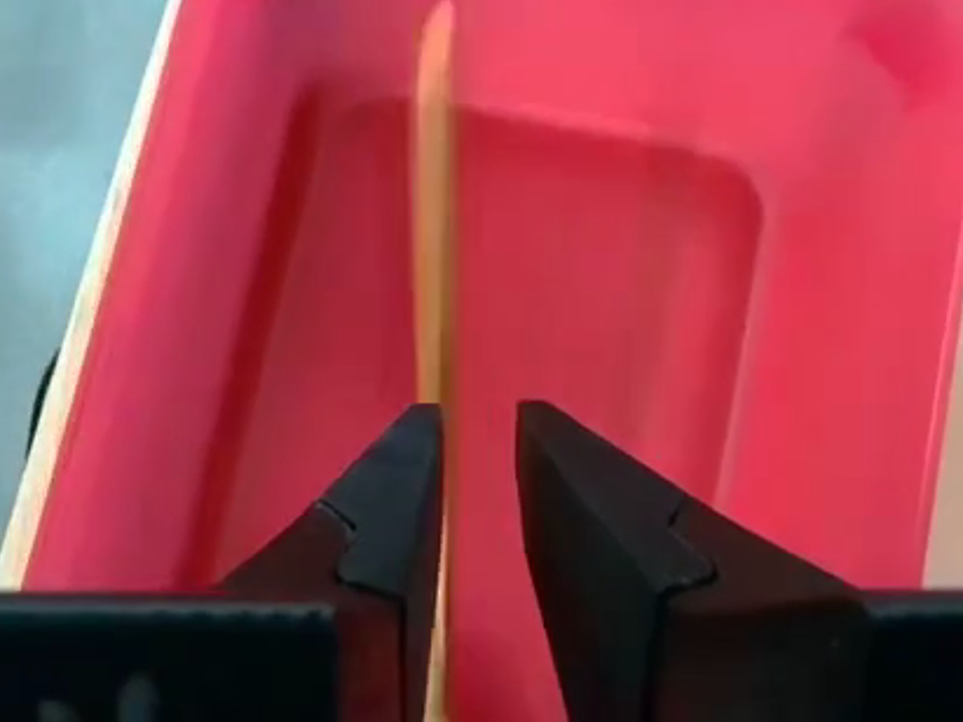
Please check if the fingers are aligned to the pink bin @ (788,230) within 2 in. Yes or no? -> No
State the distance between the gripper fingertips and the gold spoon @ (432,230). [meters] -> roughly 0.07 m
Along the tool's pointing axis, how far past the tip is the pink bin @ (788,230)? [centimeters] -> About 6 cm.
